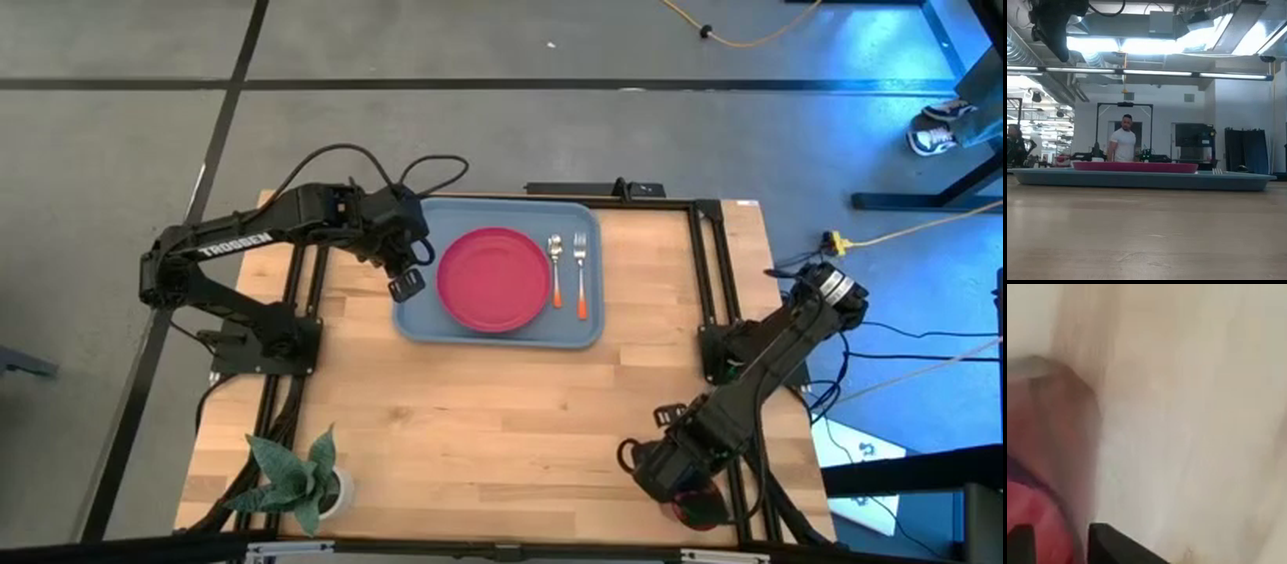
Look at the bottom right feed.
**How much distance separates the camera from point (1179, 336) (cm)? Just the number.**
21.6

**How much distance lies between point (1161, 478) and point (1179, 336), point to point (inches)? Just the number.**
2.7

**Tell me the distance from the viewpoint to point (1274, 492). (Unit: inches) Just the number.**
9.4

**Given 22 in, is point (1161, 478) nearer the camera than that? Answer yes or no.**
yes

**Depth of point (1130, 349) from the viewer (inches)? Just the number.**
8.6

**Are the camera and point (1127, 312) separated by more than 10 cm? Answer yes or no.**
yes

